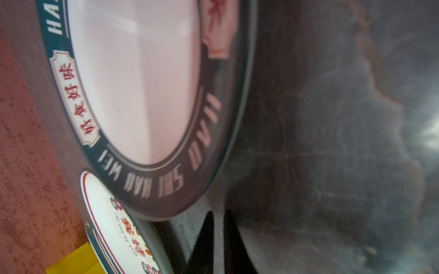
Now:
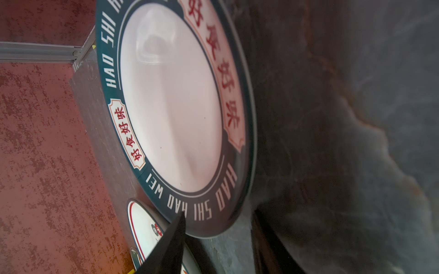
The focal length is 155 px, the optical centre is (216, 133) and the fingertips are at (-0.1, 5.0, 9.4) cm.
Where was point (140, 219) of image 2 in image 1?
[96, 192]
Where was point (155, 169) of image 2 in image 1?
[112, 143]
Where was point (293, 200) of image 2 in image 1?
[277, 178]
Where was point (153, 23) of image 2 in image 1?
out of view
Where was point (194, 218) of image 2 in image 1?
[159, 194]
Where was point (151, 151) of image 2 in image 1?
[109, 121]
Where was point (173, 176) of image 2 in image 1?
[135, 147]
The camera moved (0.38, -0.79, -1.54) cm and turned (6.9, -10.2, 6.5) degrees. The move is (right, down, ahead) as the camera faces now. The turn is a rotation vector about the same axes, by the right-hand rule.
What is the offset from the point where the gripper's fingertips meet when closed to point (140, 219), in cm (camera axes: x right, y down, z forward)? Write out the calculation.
Same point in image 1: (96, 192)
Lens distortion: small
Corrected for the turn = (96, 192) rotated by (-6.9, 10.2, -6.5) degrees = (138, 218)
Shift in x = 138 − 140 = -2 px, too small to triangulate
Estimated depth ≈ 24.1 cm
Right of the camera ≈ -11.9 cm
Down from the camera ≈ 12.7 cm
From the fingertips = (right, down, depth) − fingertips = (-11.9, 12.7, 24.1) − (-0.1, 5.0, 9.4) = (-11.8, 7.7, 14.7) cm
Is that point where the fingertips would close? no
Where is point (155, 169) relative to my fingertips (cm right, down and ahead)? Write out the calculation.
Same point in image 1: (112, 143)
Lens distortion: small
Corrected for the turn = (112, 143) rotated by (-6.9, 10.2, -6.5) degrees = (149, 170)
Shift in x = 149 − 155 = -6 px, too small to triangulate
Estimated depth ≈ 15.6 cm
Right of the camera ≈ -6.2 cm
Down from the camera ≈ 3.4 cm
From the fingertips = (right, down, depth) − fingertips = (-6.2, 3.4, 15.6) − (-0.1, 5.0, 9.4) = (-6.1, -1.6, 6.2) cm
Is that point where the fingertips would close? no
